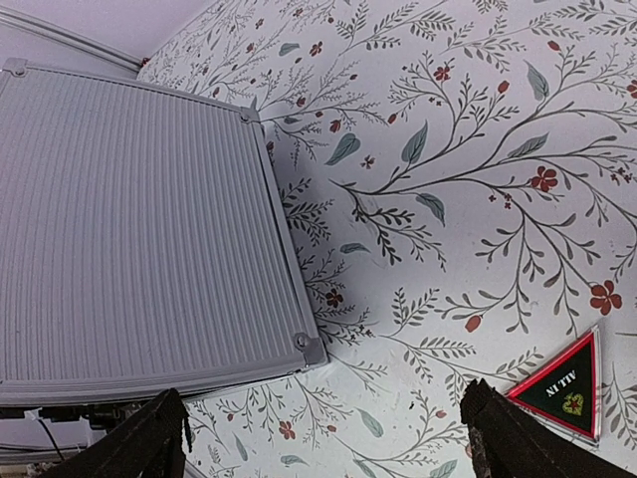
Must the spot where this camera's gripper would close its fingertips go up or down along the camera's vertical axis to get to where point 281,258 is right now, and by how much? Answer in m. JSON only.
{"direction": "up", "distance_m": 0.039}

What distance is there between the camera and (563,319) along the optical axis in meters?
0.147

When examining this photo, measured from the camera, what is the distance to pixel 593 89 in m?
0.146

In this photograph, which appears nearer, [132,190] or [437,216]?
[132,190]

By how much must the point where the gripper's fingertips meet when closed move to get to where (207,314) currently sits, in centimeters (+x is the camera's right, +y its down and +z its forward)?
(-5.9, -1.3, 7.1)

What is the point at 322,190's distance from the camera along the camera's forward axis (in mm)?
266

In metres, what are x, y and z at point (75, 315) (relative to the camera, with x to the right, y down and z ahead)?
(-0.109, 0.035, 0.121)

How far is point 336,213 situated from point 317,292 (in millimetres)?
61

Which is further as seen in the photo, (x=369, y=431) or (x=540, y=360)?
(x=369, y=431)

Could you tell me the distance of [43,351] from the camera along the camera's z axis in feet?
0.342

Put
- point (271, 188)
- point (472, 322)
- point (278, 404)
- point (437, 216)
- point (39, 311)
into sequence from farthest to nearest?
point (278, 404), point (271, 188), point (437, 216), point (472, 322), point (39, 311)

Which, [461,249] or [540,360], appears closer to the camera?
[540,360]

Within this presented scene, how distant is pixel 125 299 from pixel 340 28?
0.959ft

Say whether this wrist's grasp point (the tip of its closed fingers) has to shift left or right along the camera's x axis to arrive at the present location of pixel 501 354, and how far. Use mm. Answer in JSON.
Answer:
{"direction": "right", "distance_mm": 101}

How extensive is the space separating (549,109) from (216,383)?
241 mm

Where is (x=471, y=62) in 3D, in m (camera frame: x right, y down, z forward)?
(0.106, -0.122, 0.200)

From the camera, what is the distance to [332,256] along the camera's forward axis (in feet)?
0.822

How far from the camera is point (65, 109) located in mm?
159

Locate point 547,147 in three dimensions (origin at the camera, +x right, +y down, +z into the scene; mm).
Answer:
(134, -53, 164)

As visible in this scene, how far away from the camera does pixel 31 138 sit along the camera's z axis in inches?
5.42

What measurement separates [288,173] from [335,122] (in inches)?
2.42

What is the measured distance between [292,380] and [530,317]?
0.602 ft

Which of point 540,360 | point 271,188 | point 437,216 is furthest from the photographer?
point 271,188

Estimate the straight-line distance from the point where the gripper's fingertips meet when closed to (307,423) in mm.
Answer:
174

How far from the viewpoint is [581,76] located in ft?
0.495

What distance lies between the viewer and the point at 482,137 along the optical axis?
0.192 metres

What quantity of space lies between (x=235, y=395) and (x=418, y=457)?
0.185 m
